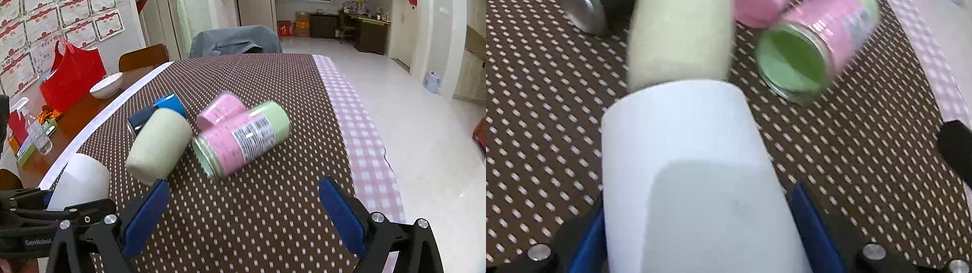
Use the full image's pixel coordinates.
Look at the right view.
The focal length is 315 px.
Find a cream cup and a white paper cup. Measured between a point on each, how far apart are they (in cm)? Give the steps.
Cream cup: pixel (682, 23), depth ≈ 19.2 cm
White paper cup: pixel (707, 243), depth ≈ 7.3 cm
Gap in the image plane ≈ 8.8 cm
Depth gap = 19.2 − 7.3 = 11.9 cm
Distance = √(gap in the image plane² + depth gap²) = √(8.8² + 11.9²) = 14.8 cm
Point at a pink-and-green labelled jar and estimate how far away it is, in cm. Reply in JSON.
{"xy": [820, 38], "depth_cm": 20.9}
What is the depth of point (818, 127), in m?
0.245
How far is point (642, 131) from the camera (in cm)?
9.4
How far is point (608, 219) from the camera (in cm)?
8.7
